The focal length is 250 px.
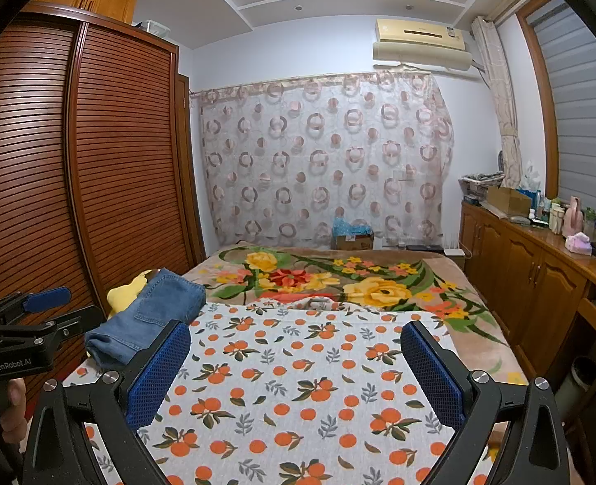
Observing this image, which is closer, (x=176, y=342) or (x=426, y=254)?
(x=176, y=342)

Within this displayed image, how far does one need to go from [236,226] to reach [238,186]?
0.38 m

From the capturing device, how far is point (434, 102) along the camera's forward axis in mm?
1699

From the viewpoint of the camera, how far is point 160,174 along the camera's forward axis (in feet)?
3.86

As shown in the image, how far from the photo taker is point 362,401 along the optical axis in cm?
29.6

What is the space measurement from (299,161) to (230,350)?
1.90 meters

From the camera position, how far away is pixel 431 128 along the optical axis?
1.77m

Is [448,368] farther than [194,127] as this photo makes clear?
No

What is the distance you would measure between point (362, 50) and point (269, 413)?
7.893 feet

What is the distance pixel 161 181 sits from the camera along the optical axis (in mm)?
1188

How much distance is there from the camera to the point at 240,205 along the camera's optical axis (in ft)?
7.59

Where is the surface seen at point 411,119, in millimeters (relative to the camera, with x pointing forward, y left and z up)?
(1797, -931, 1015)

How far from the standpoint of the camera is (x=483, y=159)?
69.00 inches

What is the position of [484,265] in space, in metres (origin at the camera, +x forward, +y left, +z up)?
(1.539, -1.380, -0.153)

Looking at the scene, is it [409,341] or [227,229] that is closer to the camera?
[409,341]

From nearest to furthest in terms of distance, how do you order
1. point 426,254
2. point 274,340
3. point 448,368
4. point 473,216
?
point 448,368
point 274,340
point 426,254
point 473,216

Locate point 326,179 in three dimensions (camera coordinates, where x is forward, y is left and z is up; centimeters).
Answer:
(211.5, -23.6, 52.8)

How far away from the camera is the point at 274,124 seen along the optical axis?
2033 mm

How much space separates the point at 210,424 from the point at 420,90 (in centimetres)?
236.7

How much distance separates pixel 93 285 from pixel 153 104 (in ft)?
3.03

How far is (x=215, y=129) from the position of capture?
2113 millimetres

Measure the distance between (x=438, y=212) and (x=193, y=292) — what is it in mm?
2053

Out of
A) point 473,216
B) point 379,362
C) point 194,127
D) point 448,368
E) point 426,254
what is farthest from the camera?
point 194,127
